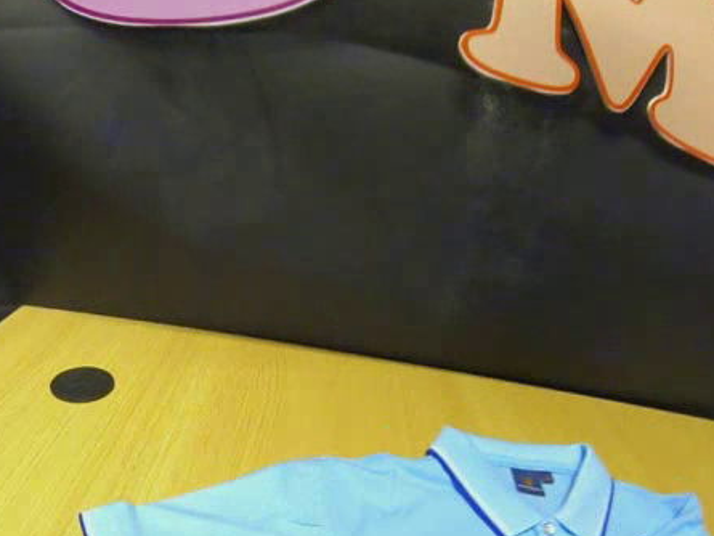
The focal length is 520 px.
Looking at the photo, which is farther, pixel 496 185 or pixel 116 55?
pixel 496 185

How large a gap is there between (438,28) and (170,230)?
313 mm

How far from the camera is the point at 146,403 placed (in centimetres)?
34.4

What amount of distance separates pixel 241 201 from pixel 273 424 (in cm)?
21.7

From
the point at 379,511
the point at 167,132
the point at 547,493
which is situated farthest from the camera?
the point at 167,132

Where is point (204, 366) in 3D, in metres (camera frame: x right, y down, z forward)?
(-0.131, 0.094, 0.419)

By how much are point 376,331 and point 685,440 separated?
1.280 feet

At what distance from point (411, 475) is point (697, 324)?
1.308 ft

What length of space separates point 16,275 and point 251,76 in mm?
309

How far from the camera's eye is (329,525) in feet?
0.856

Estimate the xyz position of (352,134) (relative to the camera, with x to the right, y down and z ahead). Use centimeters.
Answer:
(0.0, -13.1, 42.6)

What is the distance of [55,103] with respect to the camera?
1.240 ft

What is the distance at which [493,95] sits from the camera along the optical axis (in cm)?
42.0

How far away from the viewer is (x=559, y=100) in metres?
0.423

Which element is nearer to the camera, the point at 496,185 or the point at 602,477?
the point at 602,477

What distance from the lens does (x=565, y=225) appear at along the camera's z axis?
46.3 cm

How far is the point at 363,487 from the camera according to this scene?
30.3 cm

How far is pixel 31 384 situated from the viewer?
1.064 feet

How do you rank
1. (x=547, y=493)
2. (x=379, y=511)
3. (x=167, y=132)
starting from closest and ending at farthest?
(x=379, y=511), (x=547, y=493), (x=167, y=132)

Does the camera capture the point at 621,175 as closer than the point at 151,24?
No

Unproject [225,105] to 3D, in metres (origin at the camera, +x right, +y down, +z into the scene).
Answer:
(-0.101, -0.161, 0.407)

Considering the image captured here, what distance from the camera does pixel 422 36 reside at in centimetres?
39.7

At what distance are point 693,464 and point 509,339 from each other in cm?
26.1
